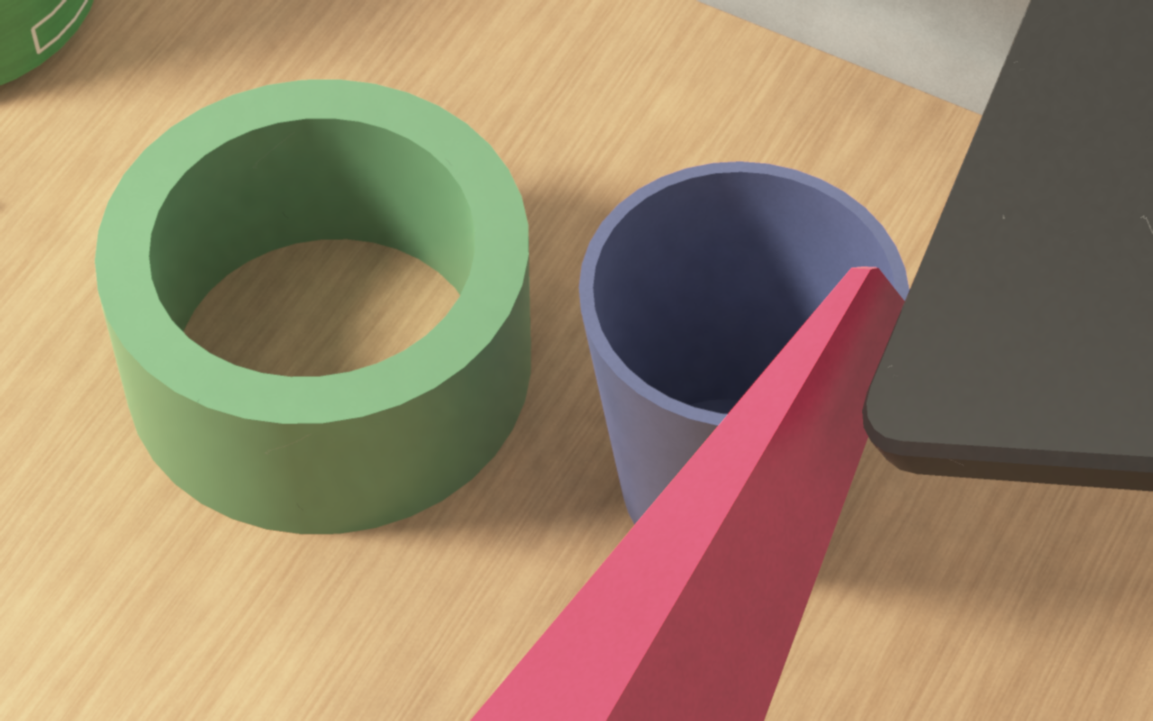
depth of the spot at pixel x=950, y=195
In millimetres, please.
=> 374 millimeters
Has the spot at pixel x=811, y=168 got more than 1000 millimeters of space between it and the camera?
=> no
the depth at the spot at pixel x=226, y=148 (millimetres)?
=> 598 millimeters
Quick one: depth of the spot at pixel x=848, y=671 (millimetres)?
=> 569 millimeters
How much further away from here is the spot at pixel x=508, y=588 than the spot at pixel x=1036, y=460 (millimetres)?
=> 245 millimeters
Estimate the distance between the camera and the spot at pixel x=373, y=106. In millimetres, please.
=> 603 millimeters
